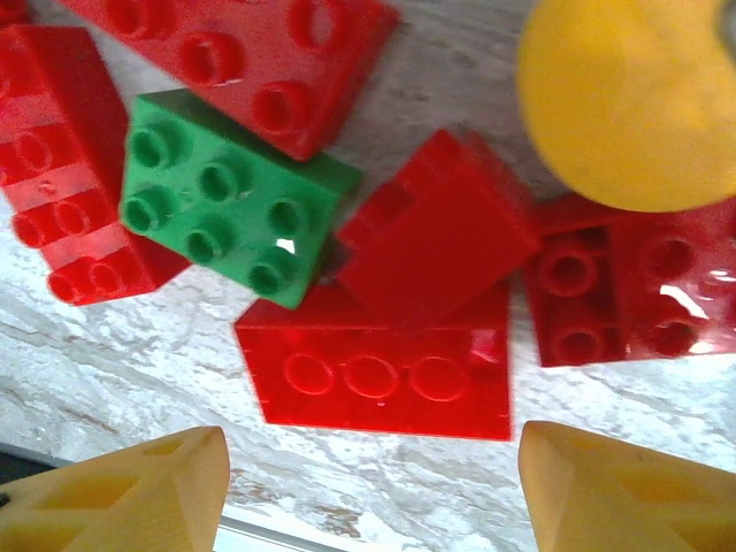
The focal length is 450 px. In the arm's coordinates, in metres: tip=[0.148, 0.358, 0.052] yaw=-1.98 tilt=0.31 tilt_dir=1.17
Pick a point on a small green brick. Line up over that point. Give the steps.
Small green brick: at (211, 192)
Going straight down, the gripper lands at: (394, 395)
Error right in the image: about -0.039 m
Error up in the image: about 0.048 m
Image right, in the arm's axes = (cos(yaw), sin(yaw)) = (cos(-1.98), sin(-1.98)) = (-0.398, -0.917)
Image up, in the arm's axes = (-sin(yaw), cos(yaw)) = (0.917, -0.398)
Move = error right * image right + error up * image up = -0.039 * (-0.398, -0.917) + 0.048 * (0.917, -0.398) = (0.060, 0.017) m
New position = tip + move = (0.148, 0.358) + (0.060, 0.017) = (0.208, 0.375) m
Distance to move = sqrt(0.060^2 + 0.017^2) = 0.062 m
Lined up already (within 0.02 m)? 0.062 >= 0.02, so no
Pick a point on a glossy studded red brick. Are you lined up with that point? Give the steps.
Glossy studded red brick: at (445, 229)
Going straight down, the gripper lands at: (394, 395)
Error right in the image: about 0.011 m
Error up in the image: about 0.047 m
Image right, in the arm's axes = (cos(yaw), sin(yaw)) = (cos(-1.98), sin(-1.98)) = (-0.398, -0.917)
Image up, in the arm's axes = (-sin(yaw), cos(yaw)) = (0.917, -0.398)
Move = error right * image right + error up * image up = 0.011 * (-0.398, -0.917) + 0.047 * (0.917, -0.398) = (0.039, -0.029) m
New position = tip + move = (0.148, 0.358) + (0.039, -0.029) = (0.187, 0.329) m
Distance to move = sqrt(0.039^2 + (-0.029)^2) = 0.049 m
Lined up (within 0.02 m)? 0.049 >= 0.02, so no
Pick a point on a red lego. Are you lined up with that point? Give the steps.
Red lego: at (328, 367)
Going straight down, the gripper lands at: (394, 395)
Error right in the image: about -0.017 m
Error up in the image: about 0.006 m
Image right, in the arm's axes = (cos(yaw), sin(yaw)) = (cos(-1.98), sin(-1.98)) = (-0.398, -0.917)
Image up, in the arm's axes = (-sin(yaw), cos(yaw)) = (0.917, -0.398)
Move = error right * image right + error up * image up = -0.017 * (-0.398, -0.917) + 0.006 * (0.917, -0.398) = (0.012, 0.013) m
New position = tip + move = (0.148, 0.358) + (0.012, 0.013) = (0.160, 0.371) m
Distance to move = sqrt(0.012^2 + 0.013^2) = 0.018 m
Lined up (within 0.02 m)? 0.018 < 0.02, so yes
